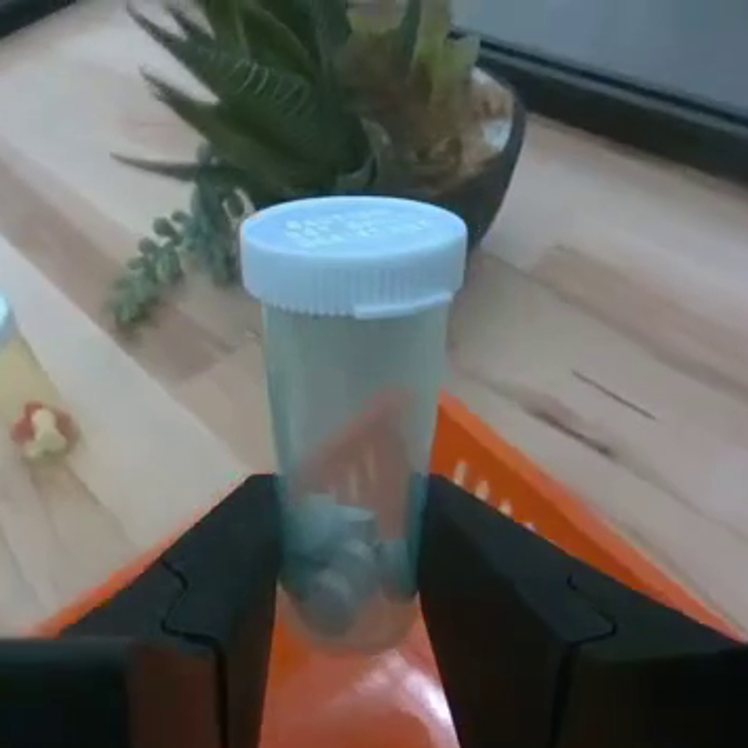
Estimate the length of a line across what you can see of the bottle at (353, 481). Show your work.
Real size ≈ 6.3 cm
Endpoints: (353, 199), (353, 650)
Size in pixels = 650 − 199 = 451 px
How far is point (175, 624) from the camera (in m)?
0.06
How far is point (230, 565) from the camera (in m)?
0.07
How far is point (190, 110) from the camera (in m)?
0.20
